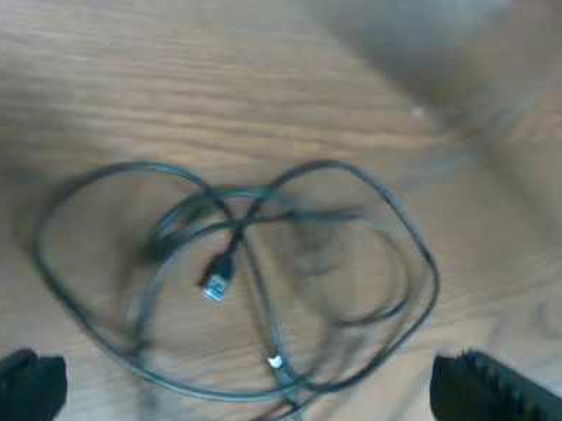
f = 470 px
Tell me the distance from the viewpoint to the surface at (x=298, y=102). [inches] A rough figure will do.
16 inches
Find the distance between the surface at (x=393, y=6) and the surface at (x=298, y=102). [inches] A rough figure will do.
9 inches
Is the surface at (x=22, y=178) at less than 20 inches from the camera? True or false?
true
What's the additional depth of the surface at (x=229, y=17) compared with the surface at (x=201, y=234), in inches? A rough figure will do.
3 inches
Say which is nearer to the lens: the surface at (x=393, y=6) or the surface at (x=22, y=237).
the surface at (x=22, y=237)
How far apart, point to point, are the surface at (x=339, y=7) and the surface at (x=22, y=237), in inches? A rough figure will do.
15 inches
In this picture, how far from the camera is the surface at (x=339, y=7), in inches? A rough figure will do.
19 inches
